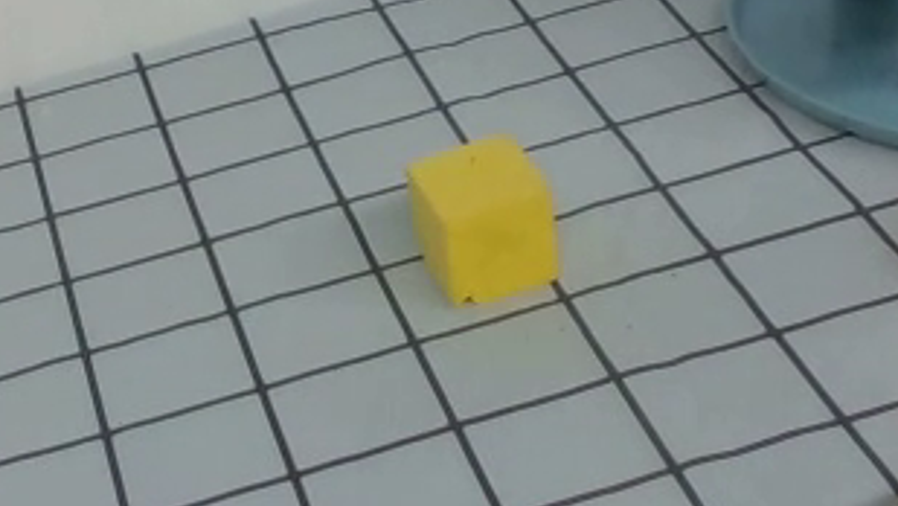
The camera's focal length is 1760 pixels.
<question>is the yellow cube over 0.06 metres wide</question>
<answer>no</answer>
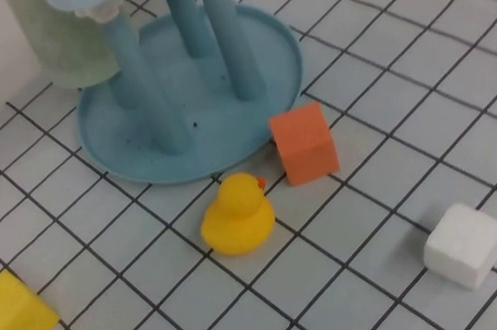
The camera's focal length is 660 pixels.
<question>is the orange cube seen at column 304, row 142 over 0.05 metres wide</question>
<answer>no</answer>
